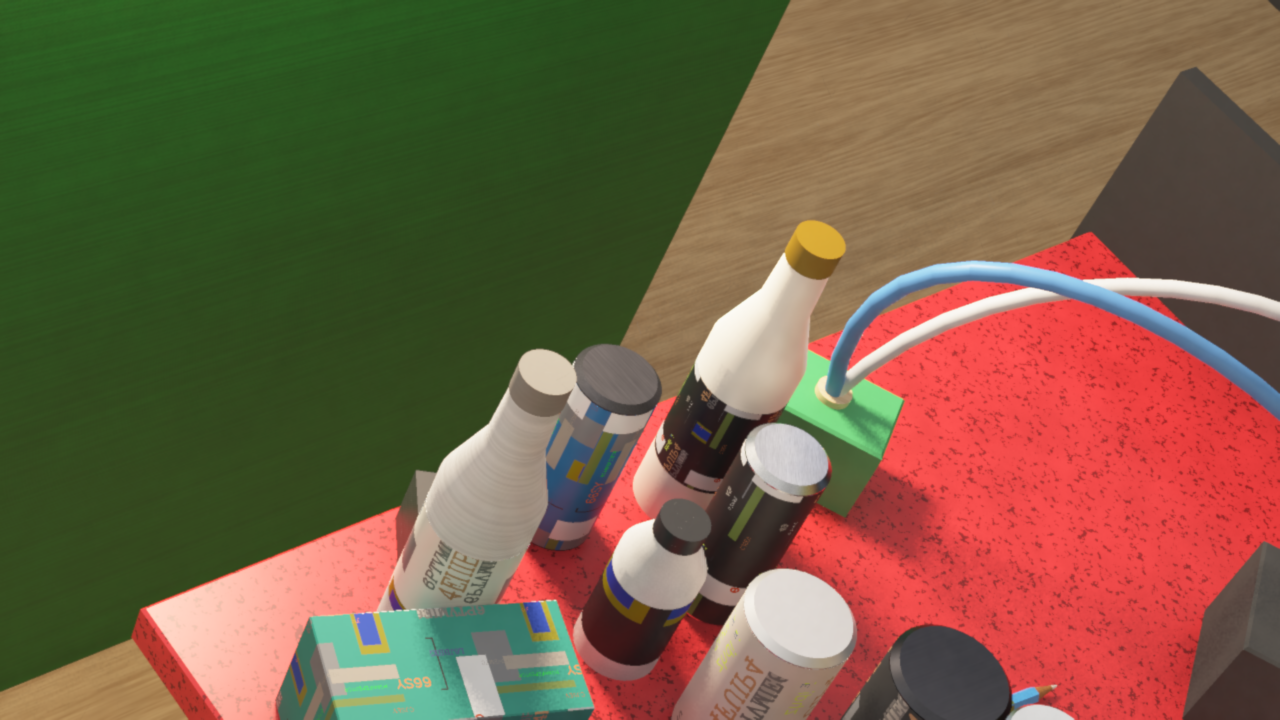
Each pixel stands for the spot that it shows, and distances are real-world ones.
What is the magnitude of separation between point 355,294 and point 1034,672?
0.692 m

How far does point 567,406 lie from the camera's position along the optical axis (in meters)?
1.315

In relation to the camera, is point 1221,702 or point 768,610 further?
point 1221,702

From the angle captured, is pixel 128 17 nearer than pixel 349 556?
No

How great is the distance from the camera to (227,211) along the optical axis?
1.687 metres

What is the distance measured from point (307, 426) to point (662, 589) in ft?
2.575

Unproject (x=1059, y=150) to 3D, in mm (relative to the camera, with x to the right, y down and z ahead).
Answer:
(563, -281, 3120)

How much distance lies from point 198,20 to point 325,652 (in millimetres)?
505

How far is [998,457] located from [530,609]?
0.456 metres

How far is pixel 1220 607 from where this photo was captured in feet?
4.967

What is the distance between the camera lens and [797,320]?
1324mm

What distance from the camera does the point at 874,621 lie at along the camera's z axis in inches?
56.69

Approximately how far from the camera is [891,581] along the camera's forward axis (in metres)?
1.468

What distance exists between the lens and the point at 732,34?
197.0cm

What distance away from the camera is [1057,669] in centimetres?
146.6

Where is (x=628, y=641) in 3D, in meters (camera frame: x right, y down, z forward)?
(-0.007, 0.159, 1.314)

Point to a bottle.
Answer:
(485, 498)

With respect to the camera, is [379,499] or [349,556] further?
[379,499]
